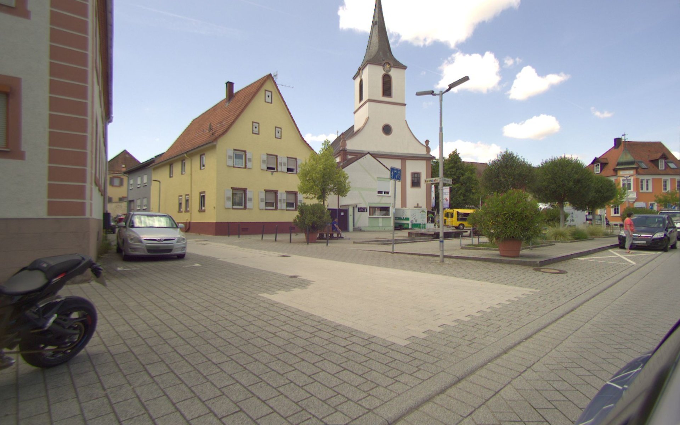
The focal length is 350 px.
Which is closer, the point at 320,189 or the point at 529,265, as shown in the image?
the point at 529,265

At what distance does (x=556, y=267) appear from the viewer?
31.5 feet

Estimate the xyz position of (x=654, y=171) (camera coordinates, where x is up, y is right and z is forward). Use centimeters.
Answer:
(504, 4509, 4969)

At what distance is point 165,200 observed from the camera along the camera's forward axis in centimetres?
3413

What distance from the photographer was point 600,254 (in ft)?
42.7

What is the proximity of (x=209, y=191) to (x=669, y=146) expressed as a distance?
221 feet

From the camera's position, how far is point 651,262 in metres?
10.9

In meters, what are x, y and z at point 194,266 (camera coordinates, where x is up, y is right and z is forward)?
(-1.52, -3.83, 9.58)

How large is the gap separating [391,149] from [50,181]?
5392 cm

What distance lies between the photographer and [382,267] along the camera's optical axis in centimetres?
969

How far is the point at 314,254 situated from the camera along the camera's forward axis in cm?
1308

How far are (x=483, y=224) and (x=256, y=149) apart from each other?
66.8 feet

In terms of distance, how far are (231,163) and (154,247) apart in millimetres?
16819

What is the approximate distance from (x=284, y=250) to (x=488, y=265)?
8050mm

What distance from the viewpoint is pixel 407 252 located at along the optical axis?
13.1 m

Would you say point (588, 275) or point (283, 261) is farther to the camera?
point (283, 261)

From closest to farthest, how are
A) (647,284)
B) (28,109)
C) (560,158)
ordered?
(28,109) → (647,284) → (560,158)

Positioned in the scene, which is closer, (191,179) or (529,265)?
(529,265)

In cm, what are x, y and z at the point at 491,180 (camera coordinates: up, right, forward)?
(116, 678, 1527)

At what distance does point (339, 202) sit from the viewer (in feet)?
119

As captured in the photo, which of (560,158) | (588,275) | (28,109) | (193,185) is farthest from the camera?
(193,185)

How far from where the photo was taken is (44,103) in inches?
265

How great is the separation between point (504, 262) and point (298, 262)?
615 cm
